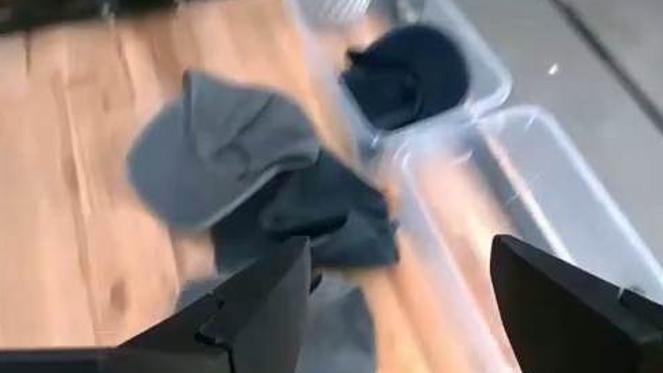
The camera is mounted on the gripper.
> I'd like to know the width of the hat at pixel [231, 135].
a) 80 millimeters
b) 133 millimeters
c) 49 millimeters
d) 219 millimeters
d
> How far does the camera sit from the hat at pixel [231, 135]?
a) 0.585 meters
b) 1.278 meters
a
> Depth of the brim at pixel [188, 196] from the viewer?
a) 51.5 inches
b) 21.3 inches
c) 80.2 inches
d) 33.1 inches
b
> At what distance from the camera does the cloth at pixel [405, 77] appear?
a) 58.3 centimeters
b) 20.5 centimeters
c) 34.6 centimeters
a
